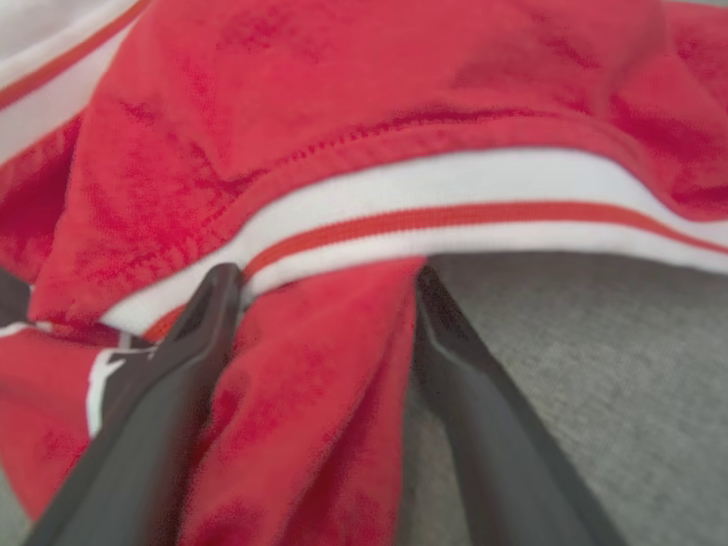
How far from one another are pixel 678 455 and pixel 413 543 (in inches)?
1.97

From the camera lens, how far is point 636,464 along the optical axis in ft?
0.280

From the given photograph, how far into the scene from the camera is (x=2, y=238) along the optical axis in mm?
113

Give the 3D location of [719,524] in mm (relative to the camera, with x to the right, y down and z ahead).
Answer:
(59, 41, 78)

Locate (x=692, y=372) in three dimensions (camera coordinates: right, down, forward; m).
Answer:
(0.064, 0.019, 0.093)

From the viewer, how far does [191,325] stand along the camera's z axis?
83mm

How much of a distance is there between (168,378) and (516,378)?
0.069 meters

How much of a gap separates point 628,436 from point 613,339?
0.020m

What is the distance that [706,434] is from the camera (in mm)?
86

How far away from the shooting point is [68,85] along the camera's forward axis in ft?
0.378

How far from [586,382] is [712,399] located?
0.072 ft

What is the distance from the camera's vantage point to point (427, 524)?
0.283 feet

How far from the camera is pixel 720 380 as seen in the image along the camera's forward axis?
9.1 cm

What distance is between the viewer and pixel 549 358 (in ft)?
0.328

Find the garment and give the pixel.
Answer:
[392,90]
